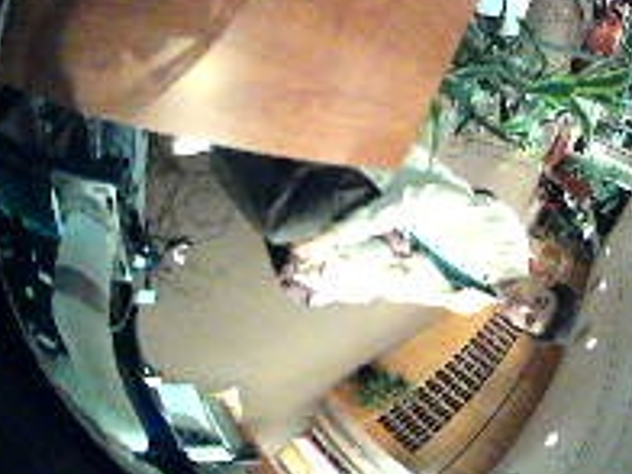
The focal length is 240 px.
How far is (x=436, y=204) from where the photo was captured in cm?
63.2

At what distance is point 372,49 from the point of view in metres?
0.260

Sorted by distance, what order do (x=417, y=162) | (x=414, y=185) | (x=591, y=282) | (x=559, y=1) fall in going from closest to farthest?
1. (x=414, y=185)
2. (x=417, y=162)
3. (x=559, y=1)
4. (x=591, y=282)

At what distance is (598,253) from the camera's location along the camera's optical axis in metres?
3.480

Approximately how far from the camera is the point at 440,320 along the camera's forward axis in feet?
14.864

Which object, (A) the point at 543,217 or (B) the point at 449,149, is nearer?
(B) the point at 449,149

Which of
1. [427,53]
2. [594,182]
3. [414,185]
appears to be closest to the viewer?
[427,53]

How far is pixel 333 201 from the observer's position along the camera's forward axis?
2.165 ft

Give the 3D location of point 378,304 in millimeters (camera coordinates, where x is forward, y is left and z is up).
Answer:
(2801, -650, -783)

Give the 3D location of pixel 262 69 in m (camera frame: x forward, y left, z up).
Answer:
(0.245, 0.076, 0.180)

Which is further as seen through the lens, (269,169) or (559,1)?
(559,1)

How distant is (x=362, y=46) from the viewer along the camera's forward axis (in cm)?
25.4

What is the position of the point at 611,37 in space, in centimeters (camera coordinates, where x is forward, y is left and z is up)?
(85.5, -445.7, 272.0)

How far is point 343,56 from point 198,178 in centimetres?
100.8

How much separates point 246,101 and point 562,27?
3959 mm

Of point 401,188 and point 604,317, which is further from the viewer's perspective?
point 604,317

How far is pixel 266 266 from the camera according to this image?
1.641 metres

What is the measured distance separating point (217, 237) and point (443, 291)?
110.1 centimetres

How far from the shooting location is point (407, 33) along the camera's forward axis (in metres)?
0.253

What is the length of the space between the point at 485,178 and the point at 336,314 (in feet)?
7.196

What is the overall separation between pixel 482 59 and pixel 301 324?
231.6 cm

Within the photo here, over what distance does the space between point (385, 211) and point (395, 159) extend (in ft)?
0.779

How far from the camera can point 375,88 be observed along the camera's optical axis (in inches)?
12.04
